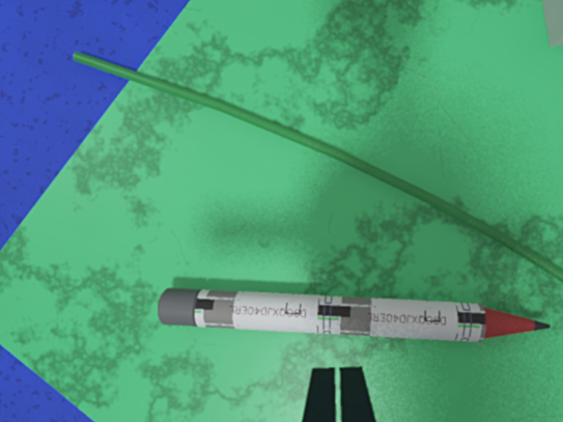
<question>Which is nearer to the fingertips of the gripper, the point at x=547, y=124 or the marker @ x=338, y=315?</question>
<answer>The marker @ x=338, y=315, it's closer.</answer>
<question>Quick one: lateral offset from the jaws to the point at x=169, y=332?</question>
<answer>From here, 0.068 meters to the left.</answer>
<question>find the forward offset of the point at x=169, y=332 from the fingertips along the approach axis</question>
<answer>Around 0.067 meters to go.</answer>
